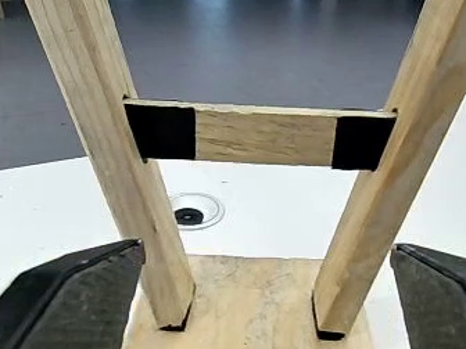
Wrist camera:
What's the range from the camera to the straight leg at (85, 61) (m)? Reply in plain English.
Estimated at 0.139 meters.
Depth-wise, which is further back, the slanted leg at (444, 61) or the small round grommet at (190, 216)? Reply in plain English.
The small round grommet is further.
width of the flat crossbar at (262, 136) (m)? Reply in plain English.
Approximately 0.023 meters.
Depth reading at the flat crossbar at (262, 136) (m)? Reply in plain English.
0.168 meters or so.
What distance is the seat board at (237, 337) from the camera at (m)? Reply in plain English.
Around 0.220 meters.
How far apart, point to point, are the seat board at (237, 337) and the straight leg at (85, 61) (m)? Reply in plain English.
0.144 meters or so.
